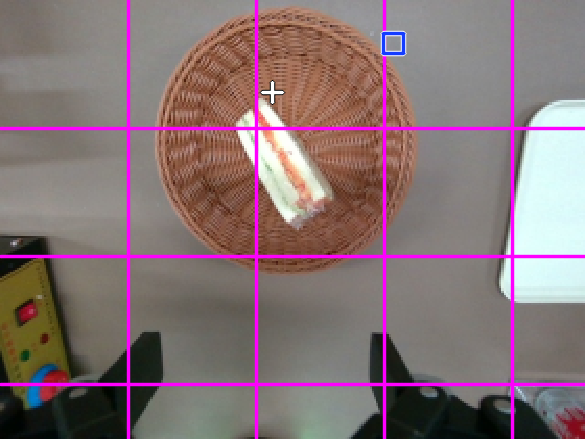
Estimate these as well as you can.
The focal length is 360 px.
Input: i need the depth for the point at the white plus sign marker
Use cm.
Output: 41.6 centimeters
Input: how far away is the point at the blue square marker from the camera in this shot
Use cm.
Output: 40.4 centimeters
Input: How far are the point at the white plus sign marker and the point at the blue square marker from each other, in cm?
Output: 14.9 centimeters
